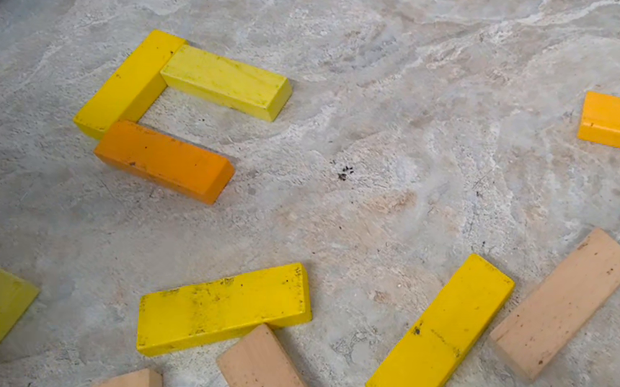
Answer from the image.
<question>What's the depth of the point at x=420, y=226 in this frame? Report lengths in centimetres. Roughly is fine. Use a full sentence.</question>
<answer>The depth of the point at x=420, y=226 is 29 cm.</answer>
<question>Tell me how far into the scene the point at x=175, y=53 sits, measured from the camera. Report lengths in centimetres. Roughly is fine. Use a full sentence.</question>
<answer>From the viewpoint of this photo, the point at x=175, y=53 is 40 cm away.</answer>
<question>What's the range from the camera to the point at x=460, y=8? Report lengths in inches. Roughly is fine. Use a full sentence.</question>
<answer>The camera is separated from the point at x=460, y=8 by 15 in.</answer>
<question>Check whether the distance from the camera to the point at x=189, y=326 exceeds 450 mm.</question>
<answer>no</answer>
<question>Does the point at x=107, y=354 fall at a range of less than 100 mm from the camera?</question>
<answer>no</answer>
